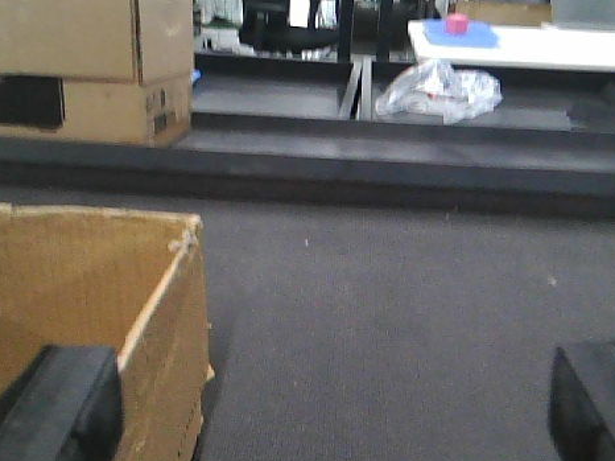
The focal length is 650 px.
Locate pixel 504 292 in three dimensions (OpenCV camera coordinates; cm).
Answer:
(22.1, 6.9, 72.2)

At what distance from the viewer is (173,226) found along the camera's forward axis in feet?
1.501

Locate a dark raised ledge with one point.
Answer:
[442,167]

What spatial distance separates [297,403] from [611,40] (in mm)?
2130

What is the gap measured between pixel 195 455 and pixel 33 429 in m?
0.454

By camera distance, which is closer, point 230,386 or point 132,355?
point 132,355

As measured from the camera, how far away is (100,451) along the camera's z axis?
0.100m

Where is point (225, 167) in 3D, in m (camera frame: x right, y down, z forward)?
(-0.112, -0.087, 0.887)

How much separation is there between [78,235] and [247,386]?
0.206 metres

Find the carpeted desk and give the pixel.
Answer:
[442, 311]

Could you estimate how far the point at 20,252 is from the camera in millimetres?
482

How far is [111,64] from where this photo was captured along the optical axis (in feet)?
2.814

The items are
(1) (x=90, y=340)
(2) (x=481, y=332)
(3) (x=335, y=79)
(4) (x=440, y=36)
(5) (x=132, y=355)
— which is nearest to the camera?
(5) (x=132, y=355)

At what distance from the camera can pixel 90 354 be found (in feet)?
0.343

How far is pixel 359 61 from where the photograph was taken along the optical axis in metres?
1.787

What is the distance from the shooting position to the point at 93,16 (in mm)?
834

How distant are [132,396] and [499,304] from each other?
1.581 feet

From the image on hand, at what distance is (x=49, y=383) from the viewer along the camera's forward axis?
0.098 m
